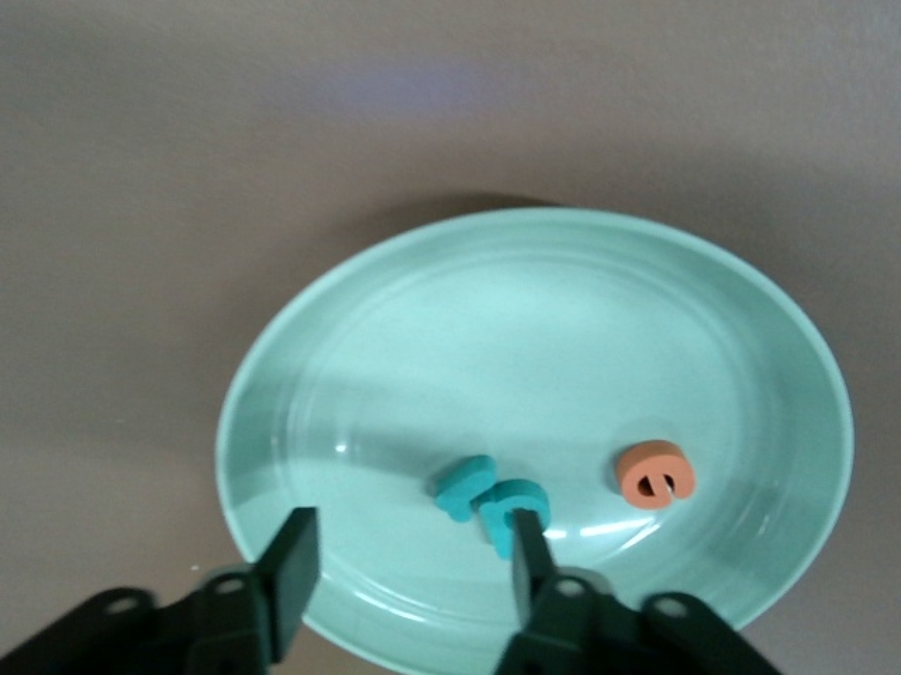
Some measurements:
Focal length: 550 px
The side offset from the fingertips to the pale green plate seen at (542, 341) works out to four centimetres to the right.
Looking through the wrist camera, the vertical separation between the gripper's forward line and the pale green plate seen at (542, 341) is six centimetres up.
